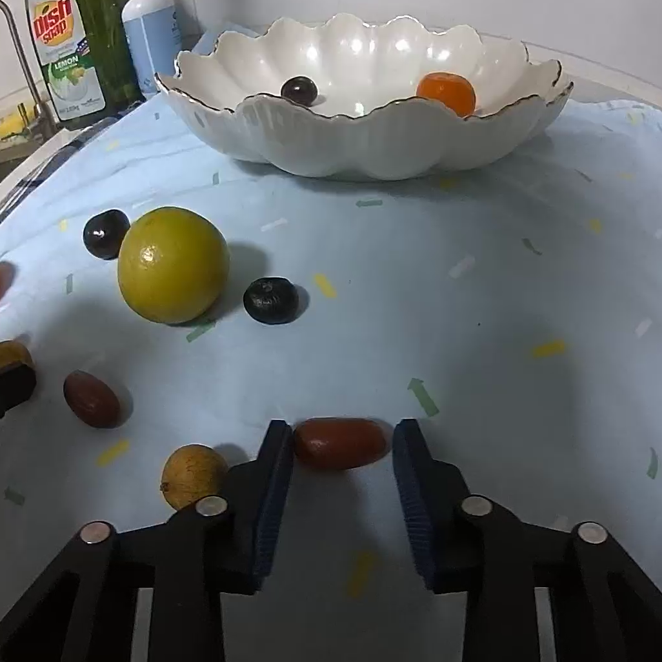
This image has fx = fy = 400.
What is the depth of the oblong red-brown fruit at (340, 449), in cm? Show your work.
Actual size ≈ 1.6 cm
Edges: (340, 417), (340, 470)
Size in the image = 470 - 417 = 53 px
Distance from the camera = focal length * actual size / size in the image = 400 * 1.6 / 53 = 12.1 cm
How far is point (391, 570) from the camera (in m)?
0.10
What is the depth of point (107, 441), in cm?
12.7
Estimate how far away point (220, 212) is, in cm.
20.9
